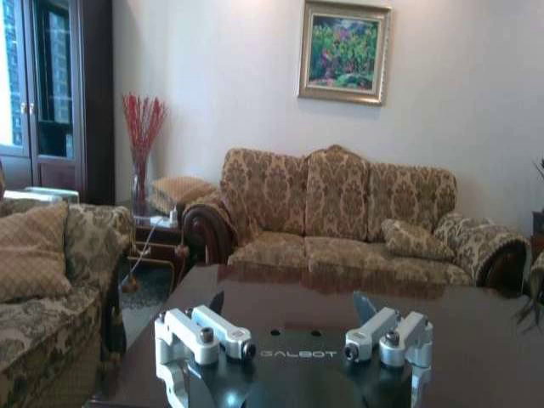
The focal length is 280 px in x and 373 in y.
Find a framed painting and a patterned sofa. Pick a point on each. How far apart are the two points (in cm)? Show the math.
Framed painting: pixel (342, 51), depth ~ 255.6 cm
Patterned sofa: pixel (340, 213), depth ~ 236.0 cm
Gap across the image ~ 113.0 cm
Depth gap = 255.6 - 236.0 = 19.6 cm
Distance = sqrt(gap across the image**2 + depth gap**2) = sqrt(113.0**2 + 19.6**2) = 114.7 cm
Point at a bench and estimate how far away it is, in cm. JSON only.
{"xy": [340, 310], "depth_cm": 108.3}
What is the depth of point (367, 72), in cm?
256.5
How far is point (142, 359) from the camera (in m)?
0.745
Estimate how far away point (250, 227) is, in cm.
205.9
